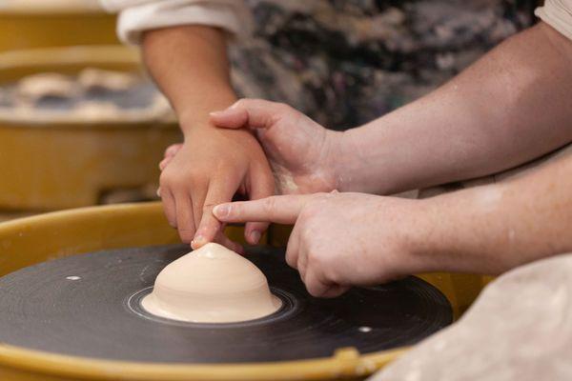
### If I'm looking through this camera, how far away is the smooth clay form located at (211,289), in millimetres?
1195 mm.

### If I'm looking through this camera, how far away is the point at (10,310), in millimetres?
1207 mm.

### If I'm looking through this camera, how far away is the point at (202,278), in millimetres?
1201 mm.

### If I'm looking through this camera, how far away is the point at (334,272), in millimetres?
1144 mm.

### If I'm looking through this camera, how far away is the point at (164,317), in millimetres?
1191 mm.

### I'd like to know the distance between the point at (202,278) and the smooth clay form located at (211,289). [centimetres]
1.3 cm.

